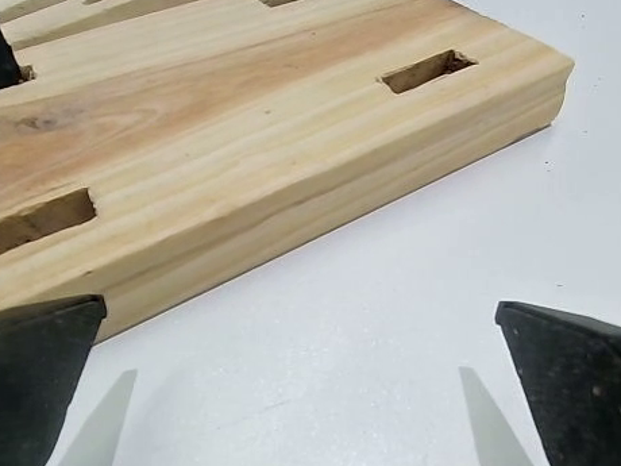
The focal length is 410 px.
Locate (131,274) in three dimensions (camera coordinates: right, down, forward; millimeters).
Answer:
(-52, 12, 117)

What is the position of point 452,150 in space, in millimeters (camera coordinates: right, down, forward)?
(54, -31, 160)

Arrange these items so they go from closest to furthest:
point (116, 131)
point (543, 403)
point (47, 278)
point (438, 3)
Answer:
point (543, 403) → point (47, 278) → point (116, 131) → point (438, 3)

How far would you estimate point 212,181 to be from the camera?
0.429ft

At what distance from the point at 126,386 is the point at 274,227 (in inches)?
2.60

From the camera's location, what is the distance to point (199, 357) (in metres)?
0.119

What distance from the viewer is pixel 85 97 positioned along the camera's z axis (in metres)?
0.163

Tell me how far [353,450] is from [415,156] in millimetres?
101

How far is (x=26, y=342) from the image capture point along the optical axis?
0.070 meters

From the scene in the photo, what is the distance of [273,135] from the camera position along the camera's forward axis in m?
0.145

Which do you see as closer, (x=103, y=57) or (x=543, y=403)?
(x=543, y=403)

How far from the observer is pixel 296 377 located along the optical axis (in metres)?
0.115

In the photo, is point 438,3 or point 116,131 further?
point 438,3

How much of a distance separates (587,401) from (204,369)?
0.094m

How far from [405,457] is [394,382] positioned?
2.0 cm

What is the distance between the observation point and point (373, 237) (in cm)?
14.7

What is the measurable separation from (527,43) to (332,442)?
6.82 inches

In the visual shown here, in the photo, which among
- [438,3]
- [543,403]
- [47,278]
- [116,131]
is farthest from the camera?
[438,3]

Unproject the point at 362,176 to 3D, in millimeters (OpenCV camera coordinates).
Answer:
(18, -19, 144)

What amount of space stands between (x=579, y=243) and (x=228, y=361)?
12.2cm

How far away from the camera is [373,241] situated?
147 millimetres

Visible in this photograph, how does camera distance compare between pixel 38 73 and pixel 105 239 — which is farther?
pixel 38 73

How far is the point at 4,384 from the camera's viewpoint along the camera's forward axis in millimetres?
64
